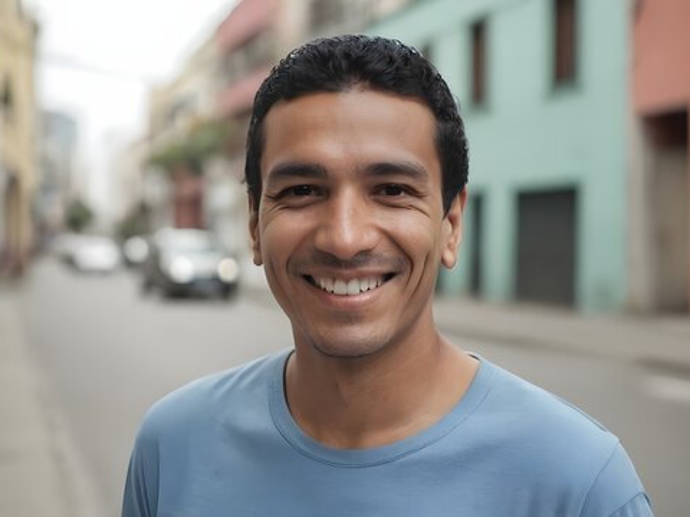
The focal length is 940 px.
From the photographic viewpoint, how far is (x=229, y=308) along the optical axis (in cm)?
2069

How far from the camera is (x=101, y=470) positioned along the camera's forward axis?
20.7ft

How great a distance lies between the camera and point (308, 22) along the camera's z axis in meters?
35.5

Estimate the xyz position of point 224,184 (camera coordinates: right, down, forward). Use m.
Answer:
(-5.90, -3.64, 46.56)

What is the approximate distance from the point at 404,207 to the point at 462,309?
1750 cm

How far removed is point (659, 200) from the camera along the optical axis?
56.0 feet

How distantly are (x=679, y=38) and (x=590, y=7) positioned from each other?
2.43 m

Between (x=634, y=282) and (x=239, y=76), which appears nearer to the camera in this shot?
(x=634, y=282)

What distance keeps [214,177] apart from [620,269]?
3423 cm

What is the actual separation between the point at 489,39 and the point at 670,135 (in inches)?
226

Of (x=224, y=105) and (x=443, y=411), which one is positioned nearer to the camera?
(x=443, y=411)

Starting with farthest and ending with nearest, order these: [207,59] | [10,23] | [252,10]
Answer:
[207,59]
[252,10]
[10,23]

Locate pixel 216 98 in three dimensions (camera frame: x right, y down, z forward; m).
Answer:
(-6.75, -8.42, 49.77)

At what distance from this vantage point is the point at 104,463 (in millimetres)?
6505

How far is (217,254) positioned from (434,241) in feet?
73.7

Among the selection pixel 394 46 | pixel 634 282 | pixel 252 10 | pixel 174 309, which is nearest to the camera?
pixel 394 46

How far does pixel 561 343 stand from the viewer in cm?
1241

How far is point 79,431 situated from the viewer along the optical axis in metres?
7.64

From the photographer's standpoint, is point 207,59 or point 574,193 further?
point 207,59

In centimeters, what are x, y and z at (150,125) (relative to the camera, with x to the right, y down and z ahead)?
(-1514, -1034, 7384)

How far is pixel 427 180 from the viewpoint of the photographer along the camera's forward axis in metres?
1.46

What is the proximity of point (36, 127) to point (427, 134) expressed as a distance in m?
49.3

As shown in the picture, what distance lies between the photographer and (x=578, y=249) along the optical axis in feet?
61.2
